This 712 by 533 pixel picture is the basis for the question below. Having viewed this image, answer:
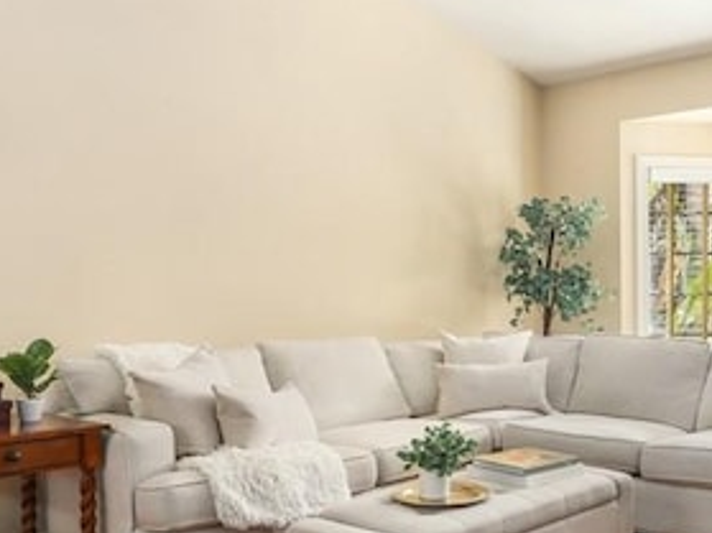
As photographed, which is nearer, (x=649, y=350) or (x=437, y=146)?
(x=649, y=350)

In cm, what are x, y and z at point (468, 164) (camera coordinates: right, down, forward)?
(82, -73, 596)

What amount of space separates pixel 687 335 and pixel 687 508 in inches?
102

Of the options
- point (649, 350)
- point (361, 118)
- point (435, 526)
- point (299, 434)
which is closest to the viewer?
point (435, 526)

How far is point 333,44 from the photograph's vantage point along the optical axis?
17.0 ft

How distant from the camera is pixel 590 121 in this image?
244 inches

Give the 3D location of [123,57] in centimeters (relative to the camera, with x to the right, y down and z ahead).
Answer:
(-107, -100, 435)

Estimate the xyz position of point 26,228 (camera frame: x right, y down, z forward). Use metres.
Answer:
(-1.40, -0.16, 4.05)

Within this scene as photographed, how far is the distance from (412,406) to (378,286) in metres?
0.89

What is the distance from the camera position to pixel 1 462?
3252 millimetres

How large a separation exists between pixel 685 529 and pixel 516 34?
11.8 ft

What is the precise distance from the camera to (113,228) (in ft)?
14.1

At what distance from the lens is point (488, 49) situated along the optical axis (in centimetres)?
608

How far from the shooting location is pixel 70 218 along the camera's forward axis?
13.7ft

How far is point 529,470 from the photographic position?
315 centimetres

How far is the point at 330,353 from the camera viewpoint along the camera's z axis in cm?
461

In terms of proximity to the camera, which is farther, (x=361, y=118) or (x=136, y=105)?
(x=361, y=118)

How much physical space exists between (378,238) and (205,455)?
87.1 inches

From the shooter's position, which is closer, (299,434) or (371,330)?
(299,434)

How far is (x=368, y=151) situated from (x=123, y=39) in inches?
63.3

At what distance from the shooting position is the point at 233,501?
331cm

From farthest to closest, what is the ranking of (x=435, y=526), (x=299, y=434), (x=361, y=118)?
(x=361, y=118)
(x=299, y=434)
(x=435, y=526)

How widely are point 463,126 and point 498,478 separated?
328 cm
